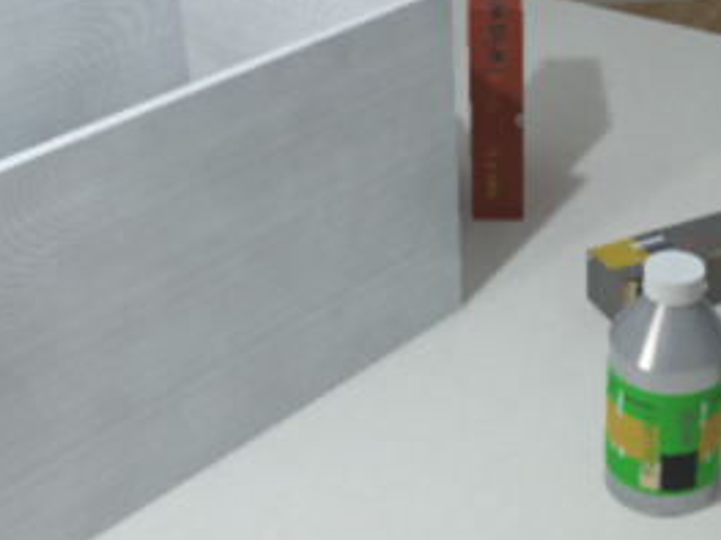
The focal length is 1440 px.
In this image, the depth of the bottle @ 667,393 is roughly twenty-eight inches.
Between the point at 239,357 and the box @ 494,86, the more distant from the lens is the box @ 494,86.
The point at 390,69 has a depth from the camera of thirty-one inches.
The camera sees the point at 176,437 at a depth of thirty-one inches.
